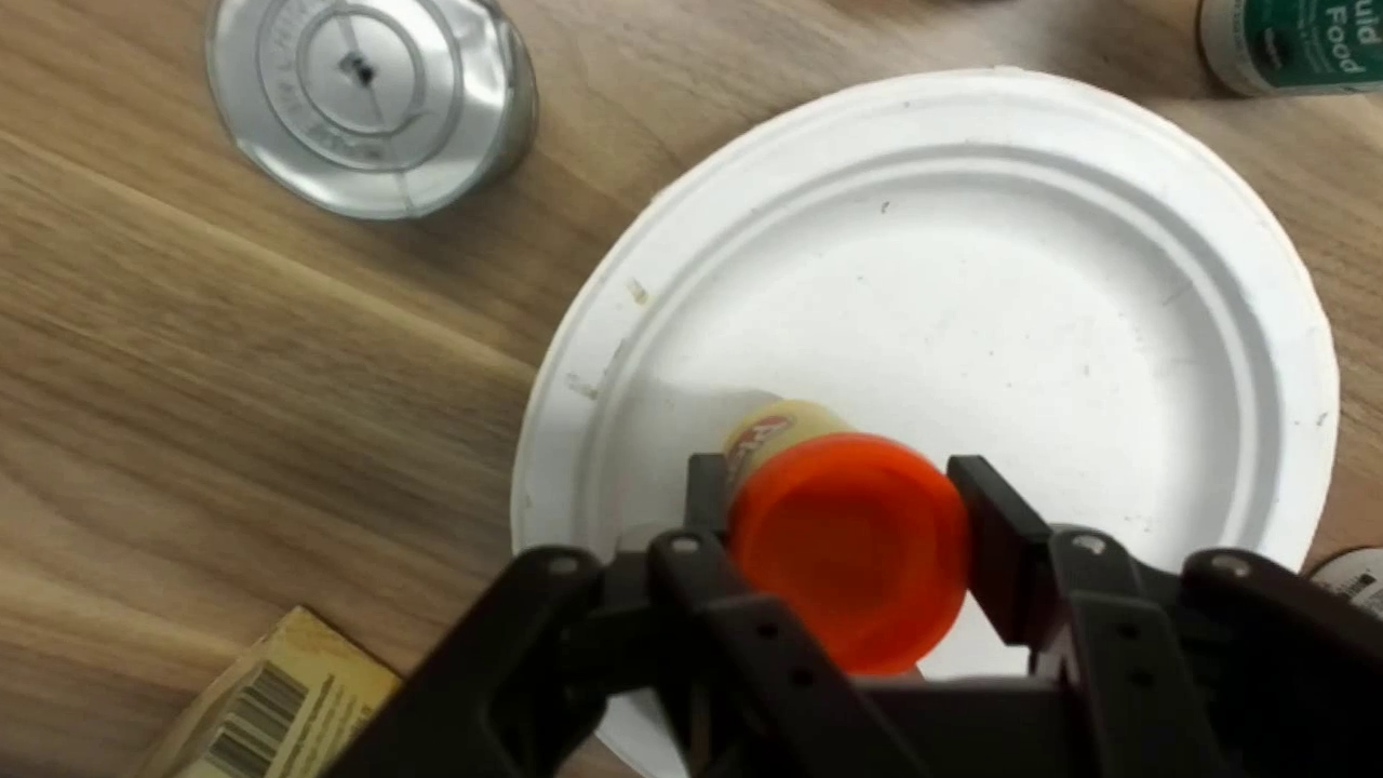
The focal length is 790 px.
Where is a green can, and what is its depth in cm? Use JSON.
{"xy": [1289, 47], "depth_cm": 17.4}
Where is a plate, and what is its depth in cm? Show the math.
Position in the image: (967, 257)
Endpoints: (572, 305), (1327, 325)
Apparent size = √((1327 − 572)² + (325 − 305)²) = 755 px
Real size ≈ 19.0 cm
Depth = focal length × real size / apparent size = 790 × 19.0 / 755 = 19.9 cm
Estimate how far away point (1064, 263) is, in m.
0.208
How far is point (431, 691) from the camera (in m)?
0.092
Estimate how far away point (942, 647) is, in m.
0.243
